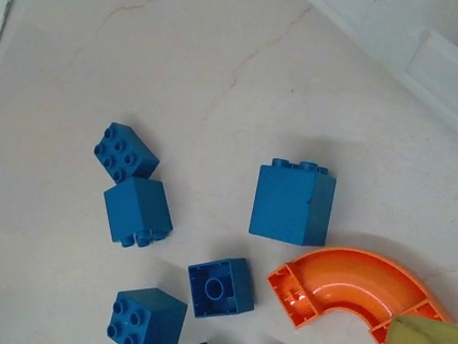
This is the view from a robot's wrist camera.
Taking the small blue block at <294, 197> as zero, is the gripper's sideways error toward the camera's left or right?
left
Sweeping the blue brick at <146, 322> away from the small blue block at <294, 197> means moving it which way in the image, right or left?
left
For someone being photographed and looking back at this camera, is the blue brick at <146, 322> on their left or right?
right
